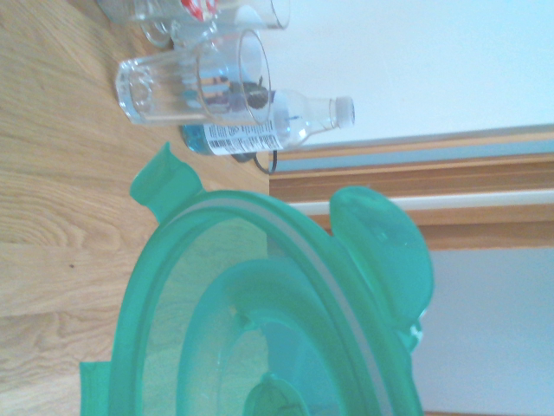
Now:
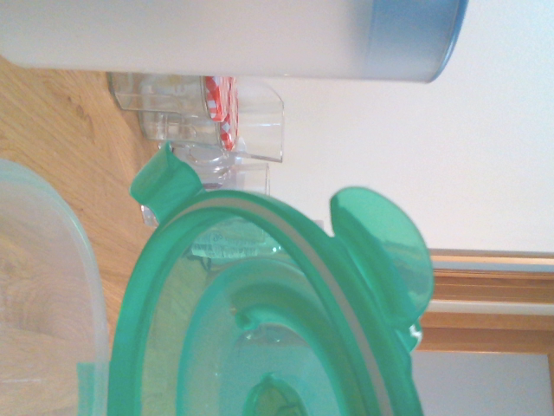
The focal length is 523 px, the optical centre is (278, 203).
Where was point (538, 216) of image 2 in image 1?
out of view
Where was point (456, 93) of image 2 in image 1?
out of view
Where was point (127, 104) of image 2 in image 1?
out of view
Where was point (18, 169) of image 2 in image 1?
out of view
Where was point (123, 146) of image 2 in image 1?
[68, 32]
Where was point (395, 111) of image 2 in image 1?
out of view
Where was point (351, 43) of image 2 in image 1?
out of view
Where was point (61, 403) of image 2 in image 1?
[0, 305]
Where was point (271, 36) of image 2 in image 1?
out of view
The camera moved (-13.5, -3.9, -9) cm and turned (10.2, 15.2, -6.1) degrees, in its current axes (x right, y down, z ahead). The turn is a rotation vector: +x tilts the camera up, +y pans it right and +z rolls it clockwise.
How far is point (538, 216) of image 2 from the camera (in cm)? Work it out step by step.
In image 1: out of view, so can't triangulate
Estimated depth ≈ 86.4 cm
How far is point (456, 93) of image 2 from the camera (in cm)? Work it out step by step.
In image 1: out of view, so can't triangulate
Estimated depth ≈ 66.3 cm
